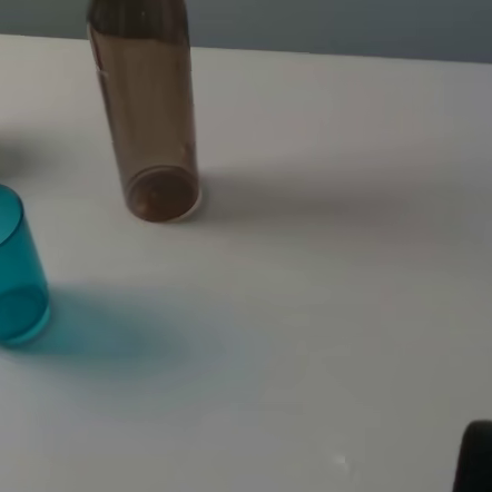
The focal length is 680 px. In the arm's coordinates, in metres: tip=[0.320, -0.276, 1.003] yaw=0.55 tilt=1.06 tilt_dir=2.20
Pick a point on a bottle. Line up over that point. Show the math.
Bottle: pixel (138, 36)
Where the gripper would land: below the picture
Error right in the picture ≈ -0.029 m
Error up in the picture ≈ 0.319 m
Picture right, in the arm's axes = (cos(yaw), sin(yaw)) = (cos(0.55), sin(0.55)) = (0.853, 0.523)
Picture up, in the arm's axes = (-sin(yaw), cos(yaw)) = (-0.523, 0.853)
Move = error right * picture right + error up * picture up = -0.029 * (0.853, 0.523) + 0.319 * (-0.523, 0.853) = (-0.192, 0.257) m
New position = tip + move = (0.320, -0.276) + (-0.192, 0.257) = (0.128, -0.019) m
Length of the move = sqrt((-0.192)^2 + 0.257^2) = 0.321 m
Lined up before the move (within 0.02 m)? 0.321 >= 0.02, so no
